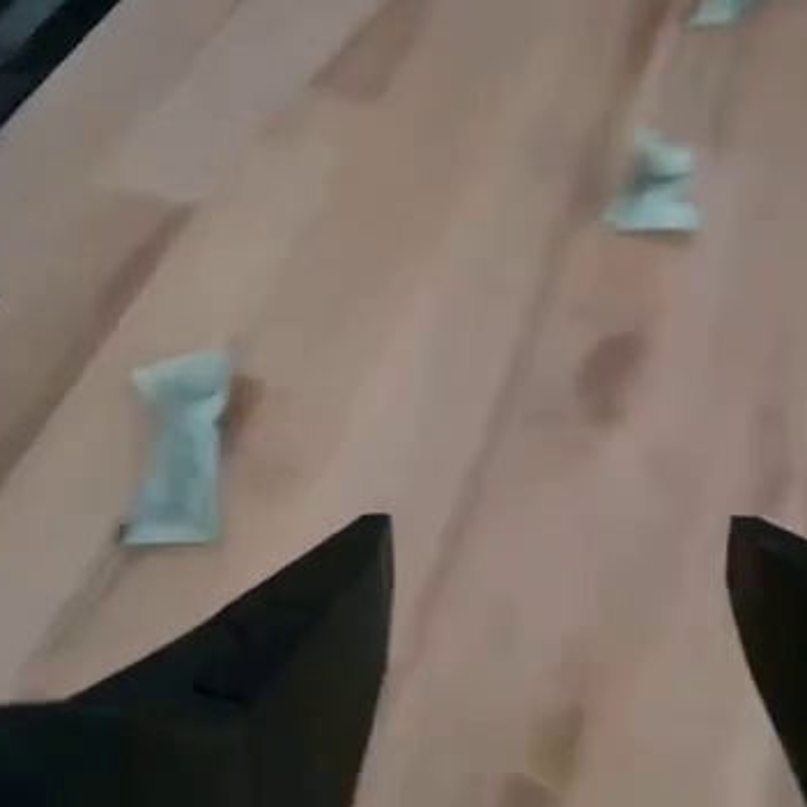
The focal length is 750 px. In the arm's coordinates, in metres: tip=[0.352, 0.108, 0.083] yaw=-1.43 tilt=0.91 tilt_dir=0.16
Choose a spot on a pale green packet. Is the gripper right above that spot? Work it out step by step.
Pale green packet: pixel (182, 387)
Spot straight below the gripper: (553, 687)
Gap right in the picture ≈ -0.115 m
Gap up in the picture ≈ 0.091 m
Picture right, in the arm's axes = (cos(yaw), sin(yaw)) = (cos(-1.43), sin(-1.43)) = (0.140, -0.990)
Picture up, in the arm's axes = (-sin(yaw), cos(yaw)) = (0.990, 0.140)
Move = gap right × picture right + gap up × picture up = -0.115 × (0.140, -0.990) + 0.091 × (0.990, 0.140) = (0.074, 0.127) m
New position = tip + move = (0.352, 0.108) + (0.074, 0.127) = (0.426, 0.235) m
Distance to move = √(0.074² + 0.127²) = 0.147 m
Lined up (within 0.02 m)? 0.147 ≥ 0.02, so no
